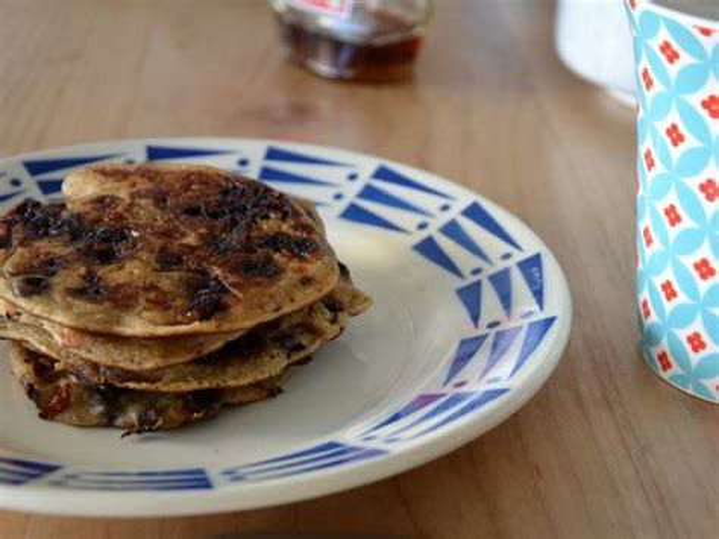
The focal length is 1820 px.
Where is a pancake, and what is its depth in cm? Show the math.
Location: (234, 356)
Edges: (61, 368), (367, 304)
Size in the image = sqrt((367 - 61)^2 + (368 - 304)^2) = 313 px
True size ≈ 9.5 cm
Depth = focal length * true size / size in the image = 1820 * 9.5 / 313 = 55.2 cm
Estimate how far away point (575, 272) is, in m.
0.685
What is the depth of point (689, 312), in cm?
58.0
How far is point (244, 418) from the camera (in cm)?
55.3
